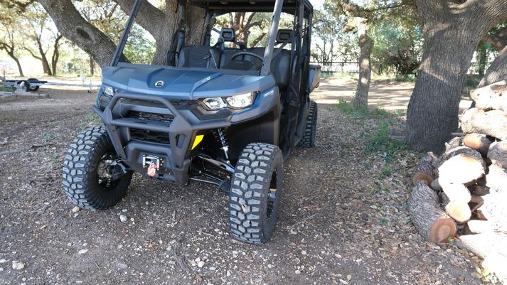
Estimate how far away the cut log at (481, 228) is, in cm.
316.6
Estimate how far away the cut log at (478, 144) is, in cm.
379.3
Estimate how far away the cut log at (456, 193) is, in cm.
336.1
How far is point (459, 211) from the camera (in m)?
3.270
